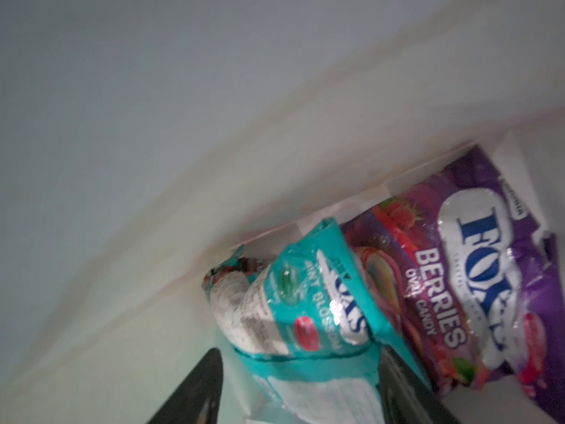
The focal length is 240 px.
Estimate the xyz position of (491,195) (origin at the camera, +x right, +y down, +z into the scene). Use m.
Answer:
(0.110, -0.008, 0.119)

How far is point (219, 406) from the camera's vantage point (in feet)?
0.293

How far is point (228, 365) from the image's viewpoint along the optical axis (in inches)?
7.46

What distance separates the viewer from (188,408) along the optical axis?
66 mm

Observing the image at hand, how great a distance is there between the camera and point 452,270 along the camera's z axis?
4.32 inches

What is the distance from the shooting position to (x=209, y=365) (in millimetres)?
82

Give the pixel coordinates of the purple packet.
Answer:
[482, 275]

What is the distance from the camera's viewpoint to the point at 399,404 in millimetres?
69

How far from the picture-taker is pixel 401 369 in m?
0.074

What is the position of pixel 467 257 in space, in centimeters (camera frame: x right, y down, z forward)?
(9.3, 2.1, 11.3)

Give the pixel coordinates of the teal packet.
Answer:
[299,312]

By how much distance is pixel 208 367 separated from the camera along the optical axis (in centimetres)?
8.1
